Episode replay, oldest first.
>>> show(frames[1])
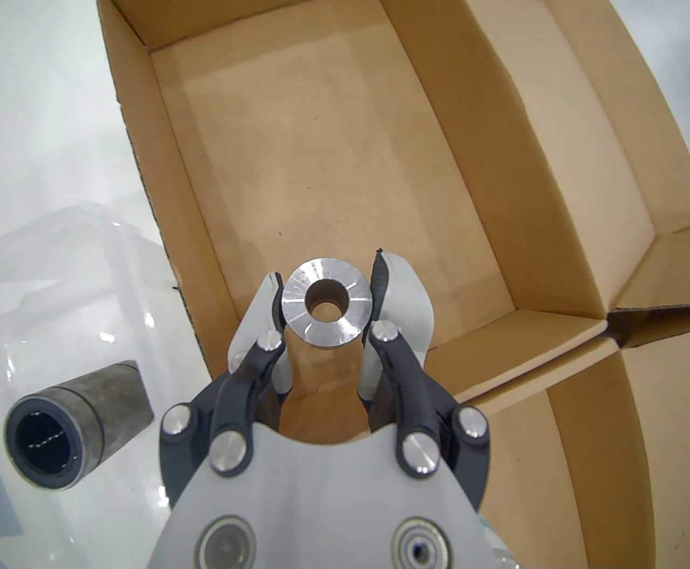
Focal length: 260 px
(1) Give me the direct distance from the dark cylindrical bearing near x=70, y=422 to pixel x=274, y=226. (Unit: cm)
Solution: Roughly 15 centimeters
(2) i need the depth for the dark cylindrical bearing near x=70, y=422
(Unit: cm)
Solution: Roughly 11 centimeters
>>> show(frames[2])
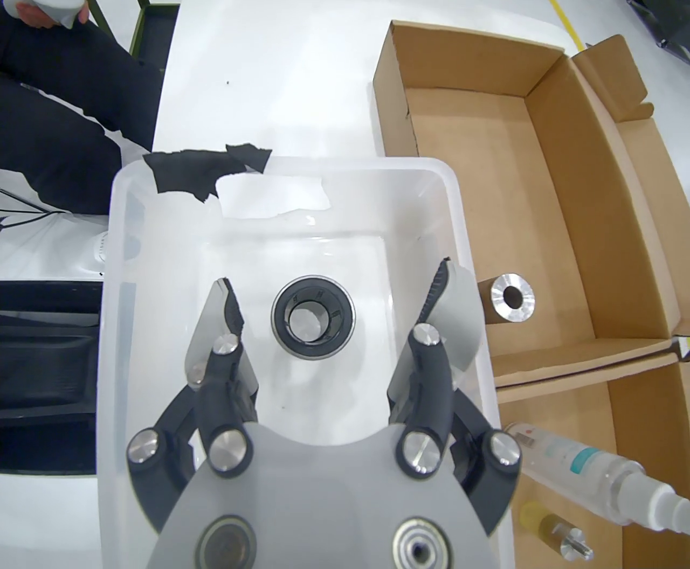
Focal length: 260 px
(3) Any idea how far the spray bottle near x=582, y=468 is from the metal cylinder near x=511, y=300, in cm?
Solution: Roughly 12 centimeters
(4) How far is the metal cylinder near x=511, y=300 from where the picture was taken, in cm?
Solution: Roughly 20 centimeters
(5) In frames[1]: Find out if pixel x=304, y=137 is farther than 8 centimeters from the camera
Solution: Yep
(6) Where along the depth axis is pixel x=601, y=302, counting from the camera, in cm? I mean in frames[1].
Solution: Roughly 13 centimeters
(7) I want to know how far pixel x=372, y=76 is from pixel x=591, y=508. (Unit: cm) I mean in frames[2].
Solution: Roughly 42 centimeters
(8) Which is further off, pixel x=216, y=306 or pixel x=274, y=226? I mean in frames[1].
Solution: Pixel x=274, y=226
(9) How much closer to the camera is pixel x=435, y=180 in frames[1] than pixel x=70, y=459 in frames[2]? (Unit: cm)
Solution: 18 centimeters
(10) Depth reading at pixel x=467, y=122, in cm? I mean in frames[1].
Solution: Roughly 18 centimeters
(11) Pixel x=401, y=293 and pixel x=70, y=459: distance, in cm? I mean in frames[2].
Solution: Roughly 60 centimeters
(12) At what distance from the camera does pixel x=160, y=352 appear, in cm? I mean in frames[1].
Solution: Roughly 18 centimeters
